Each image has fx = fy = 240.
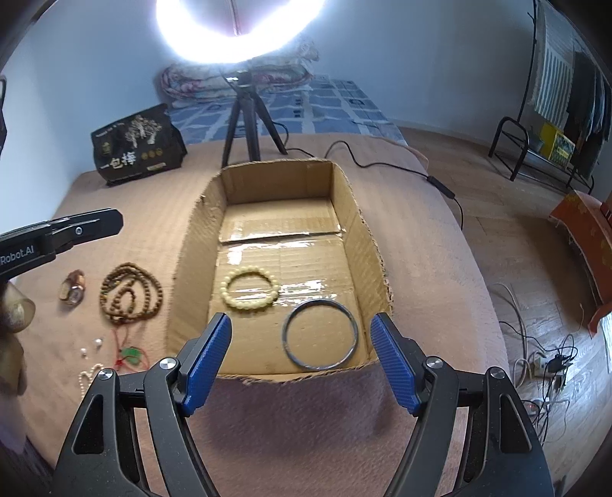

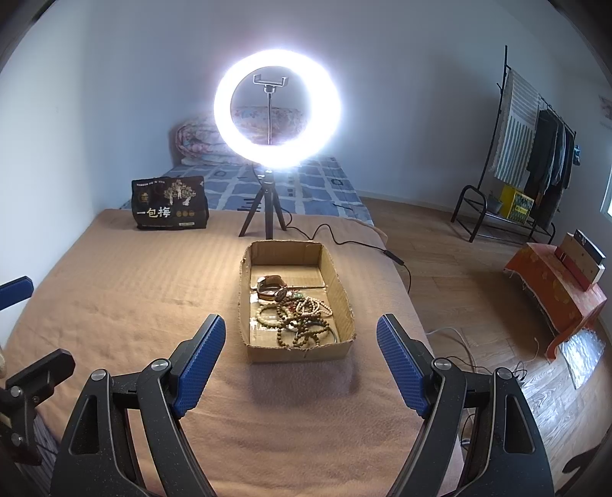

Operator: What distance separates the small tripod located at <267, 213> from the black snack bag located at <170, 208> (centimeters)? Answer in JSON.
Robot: {"answer_cm": 29.7}
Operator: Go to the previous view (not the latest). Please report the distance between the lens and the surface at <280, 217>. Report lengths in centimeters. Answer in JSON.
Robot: {"answer_cm": 31.4}
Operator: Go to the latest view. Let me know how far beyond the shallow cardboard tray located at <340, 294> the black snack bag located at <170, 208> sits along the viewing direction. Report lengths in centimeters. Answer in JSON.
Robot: {"answer_cm": 17.1}
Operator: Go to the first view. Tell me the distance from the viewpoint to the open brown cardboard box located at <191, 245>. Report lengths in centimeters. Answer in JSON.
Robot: {"answer_cm": 22.6}
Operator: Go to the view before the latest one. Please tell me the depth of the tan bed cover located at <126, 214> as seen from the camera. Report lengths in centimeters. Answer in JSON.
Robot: {"answer_cm": 35.4}
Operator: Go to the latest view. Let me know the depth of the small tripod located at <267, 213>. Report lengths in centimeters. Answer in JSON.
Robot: {"answer_cm": 55.6}
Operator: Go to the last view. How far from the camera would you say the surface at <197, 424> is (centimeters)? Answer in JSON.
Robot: {"answer_cm": 24.2}
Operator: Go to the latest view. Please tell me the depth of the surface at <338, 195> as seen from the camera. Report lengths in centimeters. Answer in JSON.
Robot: {"answer_cm": 99.2}
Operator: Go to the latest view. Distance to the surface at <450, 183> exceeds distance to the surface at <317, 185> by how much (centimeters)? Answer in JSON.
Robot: {"answer_cm": 69.5}
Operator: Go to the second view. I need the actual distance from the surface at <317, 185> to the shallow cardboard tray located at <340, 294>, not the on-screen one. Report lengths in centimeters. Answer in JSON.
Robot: {"answer_cm": 75.6}
